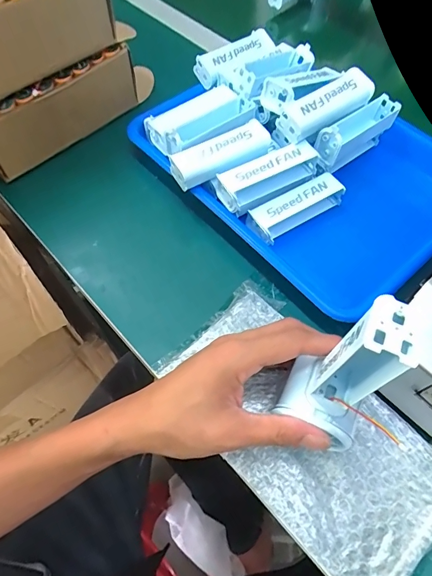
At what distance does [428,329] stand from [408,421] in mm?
90

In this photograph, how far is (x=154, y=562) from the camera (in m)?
0.467

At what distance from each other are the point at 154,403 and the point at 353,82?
0.356 m

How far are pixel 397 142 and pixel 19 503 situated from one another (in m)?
0.514

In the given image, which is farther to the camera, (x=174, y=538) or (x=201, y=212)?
(x=174, y=538)

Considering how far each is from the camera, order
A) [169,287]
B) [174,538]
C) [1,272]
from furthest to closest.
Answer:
[174,538], [169,287], [1,272]

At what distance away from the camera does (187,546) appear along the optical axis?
70.8cm

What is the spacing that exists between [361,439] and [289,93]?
1.038 feet

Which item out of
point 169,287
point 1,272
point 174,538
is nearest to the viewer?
point 1,272

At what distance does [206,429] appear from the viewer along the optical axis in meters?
0.252

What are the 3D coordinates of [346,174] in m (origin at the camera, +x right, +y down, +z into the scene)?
(0.146, -0.127, 0.433)

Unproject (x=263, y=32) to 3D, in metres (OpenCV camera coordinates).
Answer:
(0.057, -0.310, 0.470)

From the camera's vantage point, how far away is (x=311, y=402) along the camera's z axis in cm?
26.0

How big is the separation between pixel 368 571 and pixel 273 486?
0.080 meters

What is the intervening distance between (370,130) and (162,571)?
1.951 feet

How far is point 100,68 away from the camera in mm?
419

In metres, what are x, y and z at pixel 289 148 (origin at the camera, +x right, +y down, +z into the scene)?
(0.072, -0.136, 0.379)

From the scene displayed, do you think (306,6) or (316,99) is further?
(306,6)

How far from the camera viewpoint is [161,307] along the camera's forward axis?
38.0 centimetres

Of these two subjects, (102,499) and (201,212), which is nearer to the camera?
(201,212)

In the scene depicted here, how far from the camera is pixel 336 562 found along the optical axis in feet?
0.860

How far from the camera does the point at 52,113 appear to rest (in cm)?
41.2

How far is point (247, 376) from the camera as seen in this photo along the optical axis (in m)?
0.260
